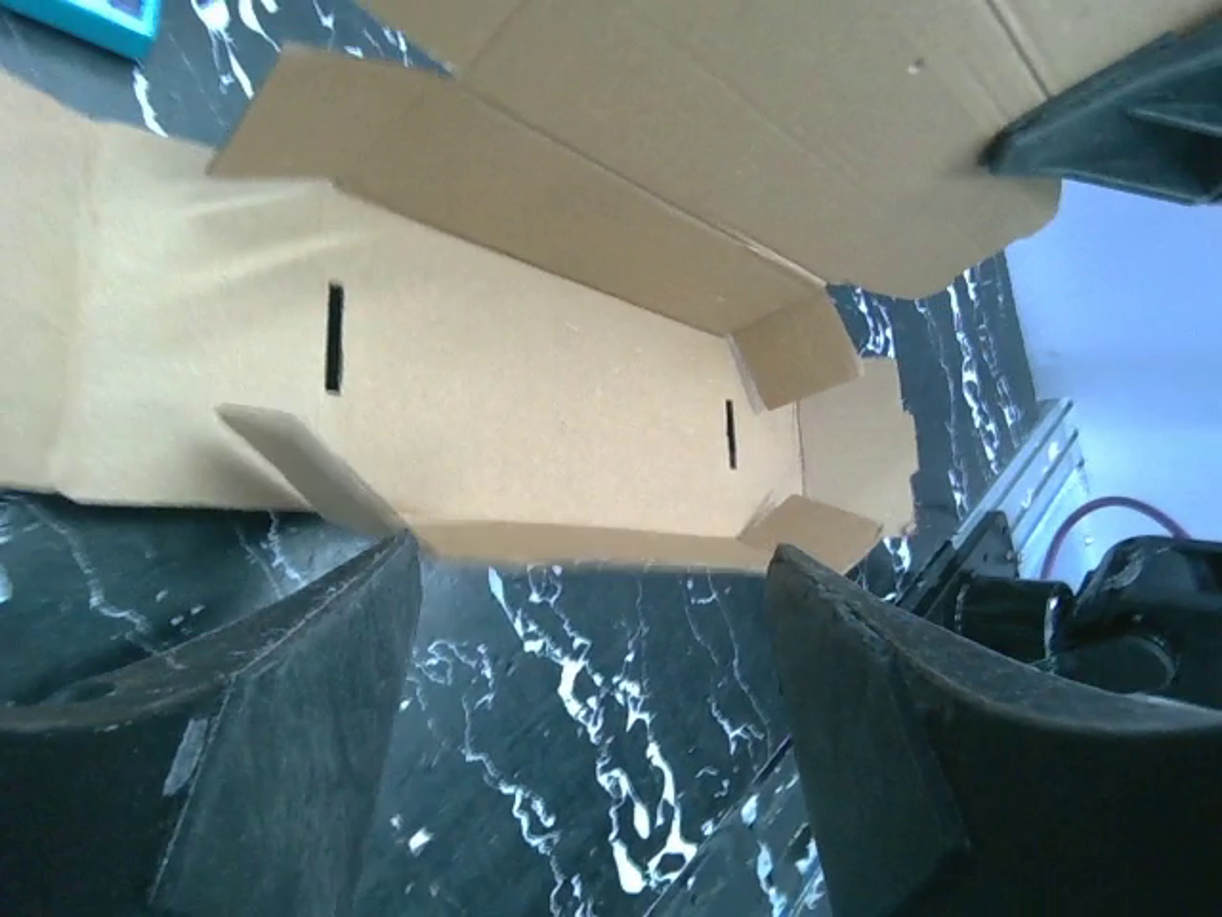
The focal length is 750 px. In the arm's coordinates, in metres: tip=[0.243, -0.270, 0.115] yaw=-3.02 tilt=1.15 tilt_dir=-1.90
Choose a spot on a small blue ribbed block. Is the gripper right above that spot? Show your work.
Small blue ribbed block: at (104, 29)
Going straight down, the gripper lands at: (373, 551)
Gap right in the picture ≈ -0.074 m
Gap up in the picture ≈ 0.126 m
Picture right, in the arm's axes = (cos(yaw), sin(yaw)) = (cos(-3.02), sin(-3.02)) = (-0.993, -0.121)
Picture up, in the arm's axes = (-sin(yaw), cos(yaw)) = (0.121, -0.993)
Move = gap right × picture right + gap up × picture up = -0.074 × (-0.993, -0.121) + 0.126 × (0.121, -0.993) = (0.089, -0.116) m
Target = tip + move = (0.243, -0.270) + (0.089, -0.116) = (0.332, -0.386) m
Length of the move = √(0.089² + (-0.116)²) = 0.146 m
Lined up (within 0.02 m)? 0.146 ≥ 0.02, so no
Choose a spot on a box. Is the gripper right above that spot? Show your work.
Box: at (506, 306)
Going straight down, the gripper lands at: (373, 551)
Gap right in the picture ≈ 0.042 m
Gap up in the picture ≈ 0.080 m
Picture right, in the arm's axes = (cos(yaw), sin(yaw)) = (cos(-3.02), sin(-3.02)) = (-0.993, -0.121)
Picture up, in the arm's axes = (-sin(yaw), cos(yaw)) = (0.121, -0.993)
Move = gap right × picture right + gap up × picture up = 0.042 × (-0.993, -0.121) + 0.080 × (0.121, -0.993) = (-0.032, -0.085) m
Target = tip + move = (0.243, -0.270) + (-0.032, -0.085) = (0.211, -0.355) m
Length of the move = √((-0.032)² + (-0.085)²) = 0.091 m
Lined up (within 0.02 m)? 0.091 ≥ 0.02, so no
